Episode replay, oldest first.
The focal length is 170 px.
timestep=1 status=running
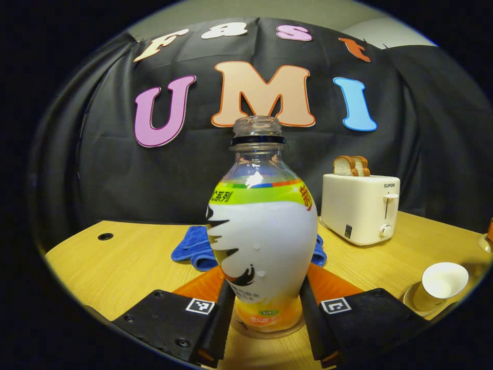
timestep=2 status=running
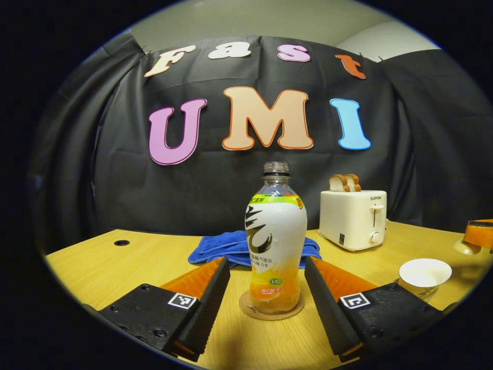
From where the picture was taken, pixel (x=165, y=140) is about 24.3 in away.
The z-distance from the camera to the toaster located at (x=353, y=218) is 11.8 in.
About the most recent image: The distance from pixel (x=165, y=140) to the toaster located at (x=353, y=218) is 28.5 in.
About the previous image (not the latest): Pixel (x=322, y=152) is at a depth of 20.9 in.
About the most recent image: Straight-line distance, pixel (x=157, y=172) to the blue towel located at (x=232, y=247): 19.1 in.
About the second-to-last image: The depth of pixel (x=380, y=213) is 9.3 in.
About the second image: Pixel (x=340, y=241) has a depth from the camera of 13.2 in.
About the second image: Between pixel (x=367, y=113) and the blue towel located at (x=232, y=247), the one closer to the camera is the blue towel located at (x=232, y=247).
